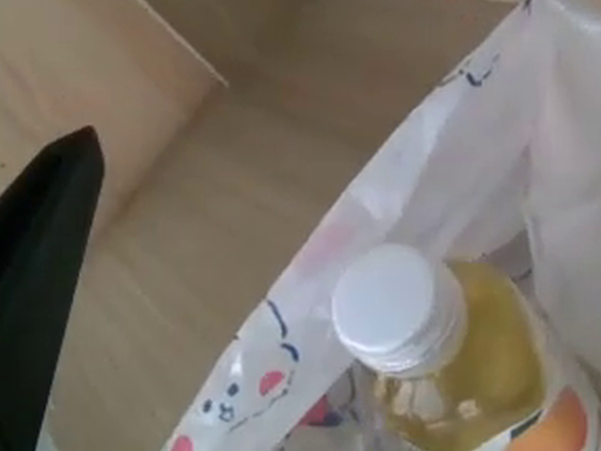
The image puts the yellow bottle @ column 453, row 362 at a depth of 22.1 cm.
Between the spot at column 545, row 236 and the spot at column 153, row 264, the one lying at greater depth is the spot at column 153, row 264.
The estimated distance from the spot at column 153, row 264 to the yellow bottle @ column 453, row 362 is 40.2 cm.
